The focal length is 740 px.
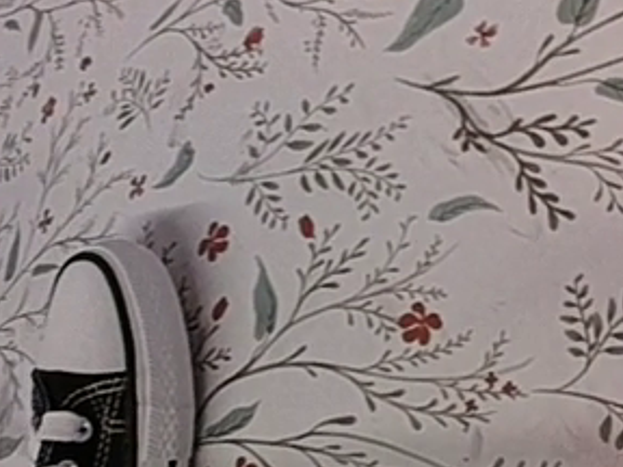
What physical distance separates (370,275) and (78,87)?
0.251m

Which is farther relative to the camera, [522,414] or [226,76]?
[226,76]

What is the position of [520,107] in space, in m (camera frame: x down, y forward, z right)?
(-0.041, 0.228, 0.066)

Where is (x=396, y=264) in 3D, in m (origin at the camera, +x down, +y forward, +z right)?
(0.010, 0.239, 0.028)

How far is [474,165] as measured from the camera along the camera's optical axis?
0.232 m

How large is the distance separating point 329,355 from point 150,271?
8.1cm

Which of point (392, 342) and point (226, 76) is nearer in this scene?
point (392, 342)

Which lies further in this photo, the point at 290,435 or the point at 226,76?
the point at 226,76

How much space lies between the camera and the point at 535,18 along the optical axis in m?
0.233

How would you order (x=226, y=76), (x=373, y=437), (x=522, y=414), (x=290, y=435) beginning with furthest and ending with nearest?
(x=226, y=76)
(x=290, y=435)
(x=373, y=437)
(x=522, y=414)

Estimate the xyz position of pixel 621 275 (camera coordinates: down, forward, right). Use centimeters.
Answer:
(1.0, 19.1, 8.6)

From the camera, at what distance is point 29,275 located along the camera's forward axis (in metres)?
0.391

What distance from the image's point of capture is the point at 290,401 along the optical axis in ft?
0.823

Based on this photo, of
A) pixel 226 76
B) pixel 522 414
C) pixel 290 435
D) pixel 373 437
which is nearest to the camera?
pixel 522 414

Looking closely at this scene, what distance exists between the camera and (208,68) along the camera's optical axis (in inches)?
13.24

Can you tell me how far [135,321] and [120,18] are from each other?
0.710 ft

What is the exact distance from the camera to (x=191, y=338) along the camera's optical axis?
29.2 cm

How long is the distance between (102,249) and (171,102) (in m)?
0.095

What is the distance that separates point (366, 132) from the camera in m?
0.264

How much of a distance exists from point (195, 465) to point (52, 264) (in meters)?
0.159

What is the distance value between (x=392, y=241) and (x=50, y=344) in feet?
0.469

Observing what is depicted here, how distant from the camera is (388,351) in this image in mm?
232

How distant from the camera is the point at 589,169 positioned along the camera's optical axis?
0.207m
